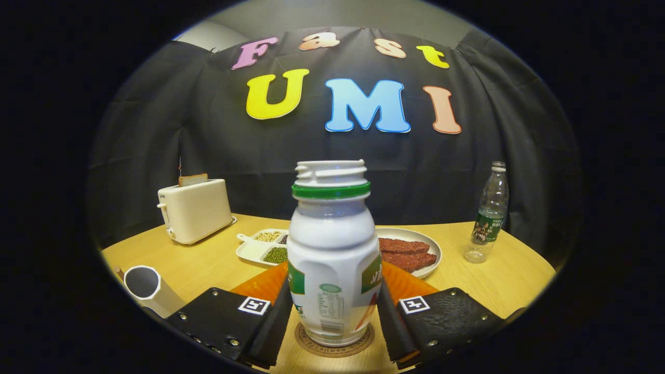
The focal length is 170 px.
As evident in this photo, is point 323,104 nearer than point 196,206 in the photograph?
No

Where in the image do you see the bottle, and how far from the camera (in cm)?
[333, 259], 7.8 cm

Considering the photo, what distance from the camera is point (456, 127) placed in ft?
1.931

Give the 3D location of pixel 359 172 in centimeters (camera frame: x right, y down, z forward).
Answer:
(1.1, -1.3, 8.8)

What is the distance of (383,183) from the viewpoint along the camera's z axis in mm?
675

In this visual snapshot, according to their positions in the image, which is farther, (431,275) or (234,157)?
(234,157)

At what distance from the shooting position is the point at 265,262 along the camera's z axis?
0.273 metres

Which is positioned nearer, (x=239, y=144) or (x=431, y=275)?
(x=431, y=275)

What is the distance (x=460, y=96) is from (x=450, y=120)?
0.212 m

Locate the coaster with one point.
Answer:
(335,351)

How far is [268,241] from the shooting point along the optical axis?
0.360 m

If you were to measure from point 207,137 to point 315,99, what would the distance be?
667 millimetres

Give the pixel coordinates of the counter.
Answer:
[515,276]

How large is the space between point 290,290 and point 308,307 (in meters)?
0.019

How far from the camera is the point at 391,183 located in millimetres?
671

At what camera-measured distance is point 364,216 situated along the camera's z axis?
3.55 inches

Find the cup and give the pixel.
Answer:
(148,288)

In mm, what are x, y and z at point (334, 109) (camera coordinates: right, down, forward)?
(-14, -403, 633)

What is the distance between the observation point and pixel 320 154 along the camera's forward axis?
0.675 m

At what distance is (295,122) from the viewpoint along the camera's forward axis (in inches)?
25.98

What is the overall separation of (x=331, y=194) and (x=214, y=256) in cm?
37.1
